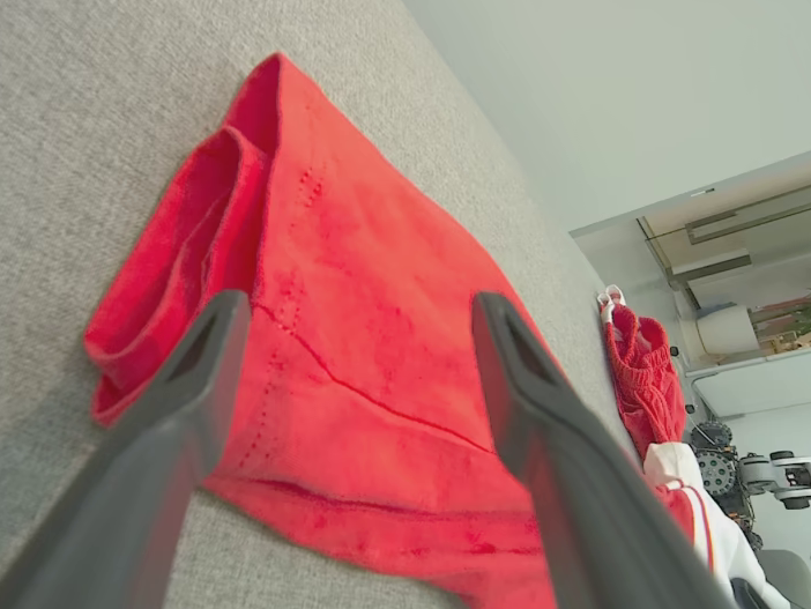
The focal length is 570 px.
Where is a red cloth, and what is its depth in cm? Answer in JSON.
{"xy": [290, 220], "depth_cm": 14.0}
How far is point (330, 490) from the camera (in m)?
0.145
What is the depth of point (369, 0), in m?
0.300
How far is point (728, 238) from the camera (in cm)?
335.2
